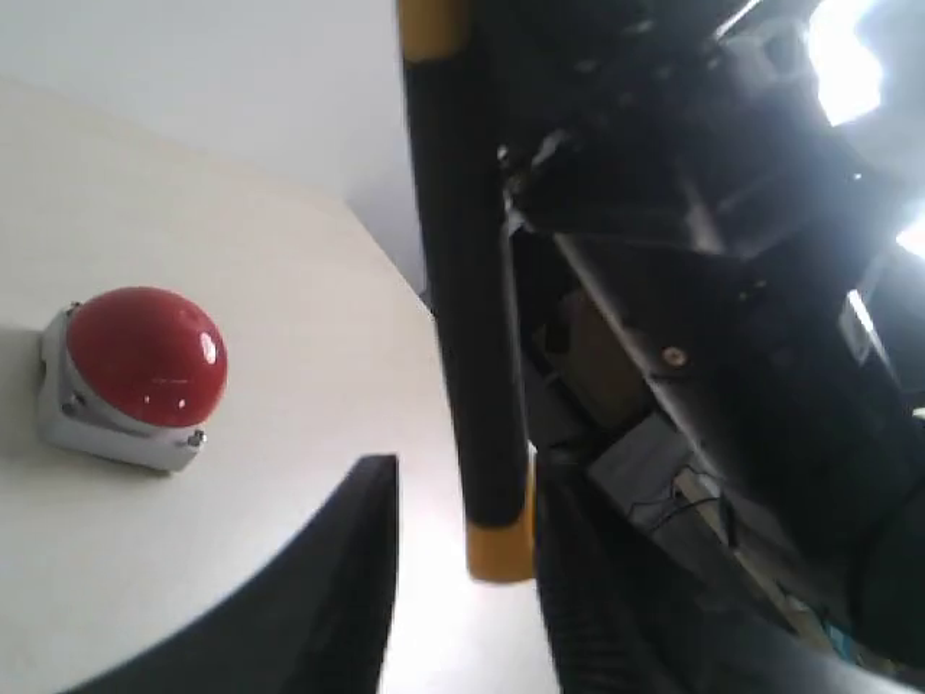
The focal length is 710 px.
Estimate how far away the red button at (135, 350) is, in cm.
38.3
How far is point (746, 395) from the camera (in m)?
0.210
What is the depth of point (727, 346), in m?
0.204
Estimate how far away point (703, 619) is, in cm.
7.1
